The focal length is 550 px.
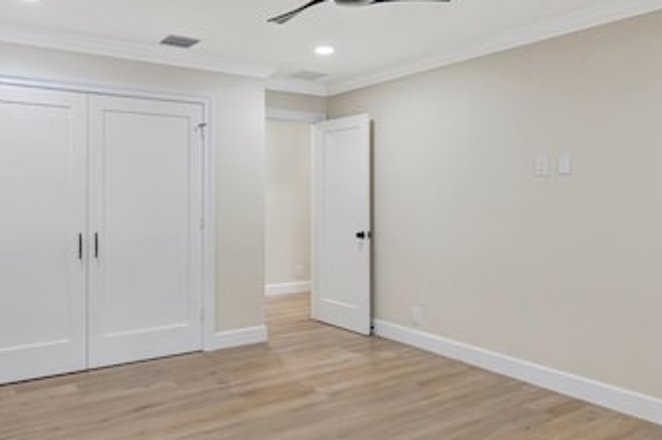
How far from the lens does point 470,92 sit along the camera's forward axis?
4.59 meters

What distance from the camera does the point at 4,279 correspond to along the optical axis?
149 inches

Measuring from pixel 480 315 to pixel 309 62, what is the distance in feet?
8.62

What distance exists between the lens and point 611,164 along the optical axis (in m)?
3.71

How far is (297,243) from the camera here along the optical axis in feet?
25.7

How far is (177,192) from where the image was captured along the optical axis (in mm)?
4590

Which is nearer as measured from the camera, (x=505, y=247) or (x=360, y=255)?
(x=505, y=247)

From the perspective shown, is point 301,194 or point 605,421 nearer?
point 605,421

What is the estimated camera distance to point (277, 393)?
384 cm

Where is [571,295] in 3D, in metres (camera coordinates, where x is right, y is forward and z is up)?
(1.64, 3.95, -0.52)

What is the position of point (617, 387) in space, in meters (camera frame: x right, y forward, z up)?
(1.82, 3.72, -1.07)

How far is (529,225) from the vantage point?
13.7ft

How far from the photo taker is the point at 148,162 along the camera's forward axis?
4.42m

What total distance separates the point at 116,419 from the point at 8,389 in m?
1.04

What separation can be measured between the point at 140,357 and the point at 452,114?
3.31 meters

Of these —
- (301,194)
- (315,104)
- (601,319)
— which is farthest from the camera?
(301,194)

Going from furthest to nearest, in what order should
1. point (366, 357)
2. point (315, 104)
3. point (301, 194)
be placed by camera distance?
point (301, 194) > point (315, 104) > point (366, 357)

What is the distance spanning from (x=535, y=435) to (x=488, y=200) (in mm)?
1825

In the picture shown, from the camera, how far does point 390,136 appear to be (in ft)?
17.4

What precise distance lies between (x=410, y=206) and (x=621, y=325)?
200 centimetres

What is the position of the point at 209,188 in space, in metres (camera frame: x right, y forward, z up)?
(-1.09, 4.75, 0.28)

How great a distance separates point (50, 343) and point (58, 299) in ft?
1.08

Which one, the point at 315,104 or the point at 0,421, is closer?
the point at 0,421
